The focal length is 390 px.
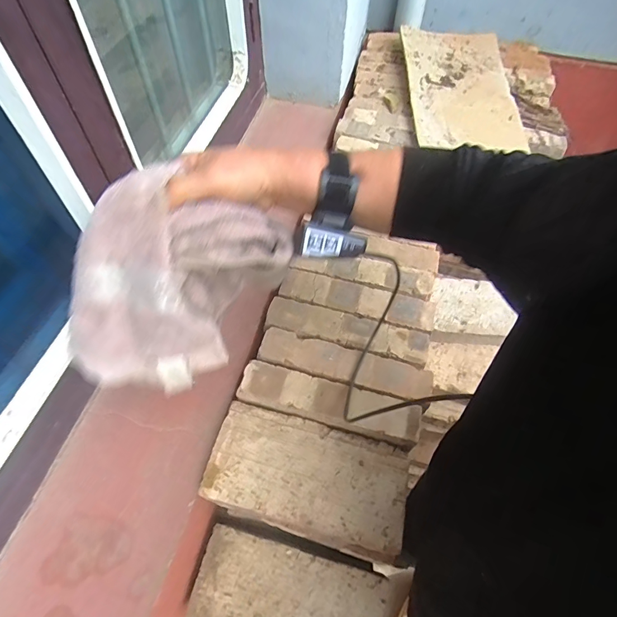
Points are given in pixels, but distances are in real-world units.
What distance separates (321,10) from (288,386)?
774 millimetres

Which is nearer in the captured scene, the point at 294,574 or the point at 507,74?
the point at 294,574

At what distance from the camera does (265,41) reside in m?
0.88

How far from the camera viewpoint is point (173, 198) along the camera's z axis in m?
0.32

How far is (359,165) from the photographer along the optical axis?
35.8cm

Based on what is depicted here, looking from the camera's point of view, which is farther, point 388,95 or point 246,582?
point 388,95

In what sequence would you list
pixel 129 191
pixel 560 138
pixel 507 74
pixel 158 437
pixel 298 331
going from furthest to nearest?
pixel 507 74
pixel 560 138
pixel 298 331
pixel 158 437
pixel 129 191

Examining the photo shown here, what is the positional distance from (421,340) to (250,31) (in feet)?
2.38

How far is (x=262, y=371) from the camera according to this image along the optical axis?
19.86 inches

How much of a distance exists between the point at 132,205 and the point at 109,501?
34.9 centimetres

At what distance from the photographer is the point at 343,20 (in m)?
0.80

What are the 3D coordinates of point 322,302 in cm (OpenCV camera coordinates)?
(2.1, -1.0, 57.8)

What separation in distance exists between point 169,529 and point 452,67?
115.4 cm

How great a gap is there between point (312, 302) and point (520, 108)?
76.3 cm

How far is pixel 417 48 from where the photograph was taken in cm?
100.5

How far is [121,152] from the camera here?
0.47 meters

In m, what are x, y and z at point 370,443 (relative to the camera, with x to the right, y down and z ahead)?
(0.077, 0.168, 0.479)

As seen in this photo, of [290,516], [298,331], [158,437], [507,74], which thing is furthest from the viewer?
[507,74]

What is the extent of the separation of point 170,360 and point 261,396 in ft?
0.46

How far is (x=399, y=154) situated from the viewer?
13.86 inches

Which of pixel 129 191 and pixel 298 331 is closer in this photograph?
pixel 129 191

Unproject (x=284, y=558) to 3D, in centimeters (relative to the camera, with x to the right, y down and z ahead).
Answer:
(-3.1, 32.4, 50.0)

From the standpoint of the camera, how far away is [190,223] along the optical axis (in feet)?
1.07
